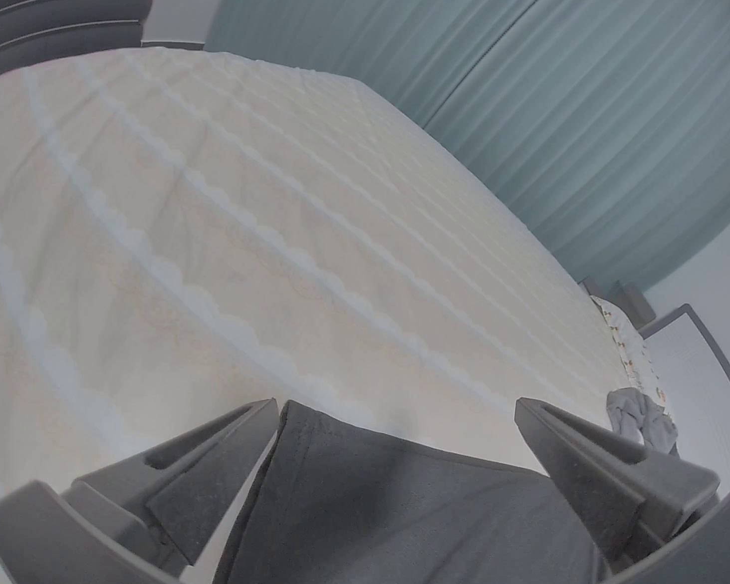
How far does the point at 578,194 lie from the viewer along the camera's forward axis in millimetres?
1029

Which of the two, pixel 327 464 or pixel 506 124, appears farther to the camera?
pixel 506 124

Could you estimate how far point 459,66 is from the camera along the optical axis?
0.910 metres

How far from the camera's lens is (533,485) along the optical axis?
166 millimetres

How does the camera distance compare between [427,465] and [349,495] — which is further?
[427,465]

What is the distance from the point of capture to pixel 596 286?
123.5cm

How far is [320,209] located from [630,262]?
193.7cm

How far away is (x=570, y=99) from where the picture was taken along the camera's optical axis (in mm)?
782

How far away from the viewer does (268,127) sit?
287 millimetres

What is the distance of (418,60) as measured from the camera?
0.961 metres

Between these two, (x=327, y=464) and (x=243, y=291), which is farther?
(x=243, y=291)

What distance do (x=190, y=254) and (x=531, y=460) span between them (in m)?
0.338

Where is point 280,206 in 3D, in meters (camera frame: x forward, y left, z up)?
(0.220, 0.076, 0.075)

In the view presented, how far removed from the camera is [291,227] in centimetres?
21.2

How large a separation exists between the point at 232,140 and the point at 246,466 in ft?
0.941

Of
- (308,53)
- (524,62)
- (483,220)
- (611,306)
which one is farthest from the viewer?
(308,53)

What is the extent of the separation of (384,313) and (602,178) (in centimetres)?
151.2

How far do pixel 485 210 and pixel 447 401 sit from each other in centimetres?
57.6

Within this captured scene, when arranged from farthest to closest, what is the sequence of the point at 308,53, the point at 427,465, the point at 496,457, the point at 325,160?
the point at 308,53, the point at 325,160, the point at 496,457, the point at 427,465

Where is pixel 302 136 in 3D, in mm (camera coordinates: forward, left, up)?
(319, 91, 211)

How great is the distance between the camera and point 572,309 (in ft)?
2.017

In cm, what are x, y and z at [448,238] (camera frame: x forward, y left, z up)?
(37.3, -12.5, 8.0)

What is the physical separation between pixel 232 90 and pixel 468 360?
47.3 centimetres
